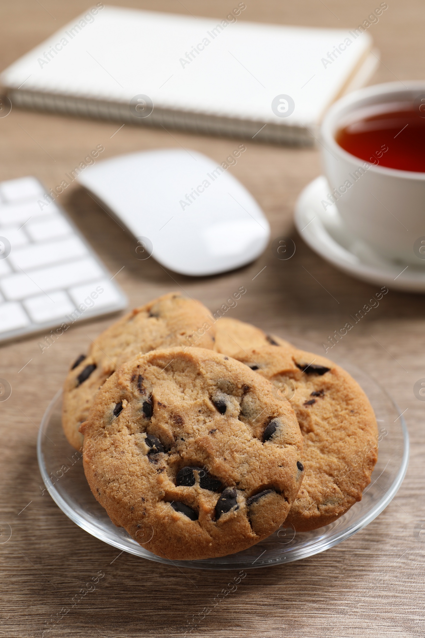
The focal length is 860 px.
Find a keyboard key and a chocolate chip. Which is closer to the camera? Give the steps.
Keyboard key: pixel (47, 253), depth ≈ 44.7 cm
Chocolate chip: pixel (203, 478), depth ≈ 29.6 cm
Depths: 29.6 < 44.7
Answer: chocolate chip
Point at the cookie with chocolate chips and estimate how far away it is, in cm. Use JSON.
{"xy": [192, 453], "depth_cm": 29.8}
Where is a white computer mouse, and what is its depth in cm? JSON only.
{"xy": [181, 210], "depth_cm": 46.2}
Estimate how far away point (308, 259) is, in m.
0.460
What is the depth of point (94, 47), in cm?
63.8
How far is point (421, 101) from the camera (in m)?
0.449
